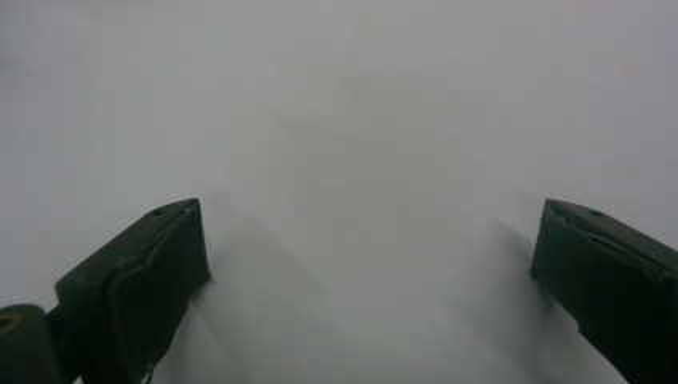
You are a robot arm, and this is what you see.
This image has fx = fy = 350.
The segment joining the surface at <416, 308> and the surface at <493, 293> has a length of 2.7 cm.
The camera is separated from the surface at <493, 293> by 11.8 cm.
The segment joining the surface at <48, 173> and the surface at <117, 44> has a length of 6.8 cm.
